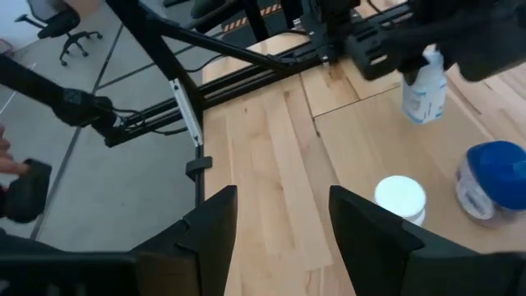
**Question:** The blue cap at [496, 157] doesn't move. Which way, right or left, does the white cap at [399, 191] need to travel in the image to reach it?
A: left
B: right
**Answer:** B

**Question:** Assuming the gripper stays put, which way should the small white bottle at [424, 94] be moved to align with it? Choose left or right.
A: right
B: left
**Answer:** B

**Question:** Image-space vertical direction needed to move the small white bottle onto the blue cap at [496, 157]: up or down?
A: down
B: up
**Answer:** A

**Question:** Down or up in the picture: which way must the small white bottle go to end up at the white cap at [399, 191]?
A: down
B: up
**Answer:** A

